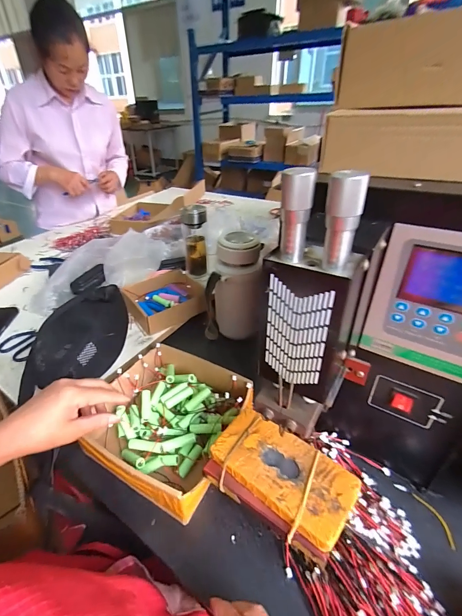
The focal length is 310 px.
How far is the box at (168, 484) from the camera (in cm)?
47.2
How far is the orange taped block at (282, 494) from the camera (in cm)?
34.8
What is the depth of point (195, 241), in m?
0.75
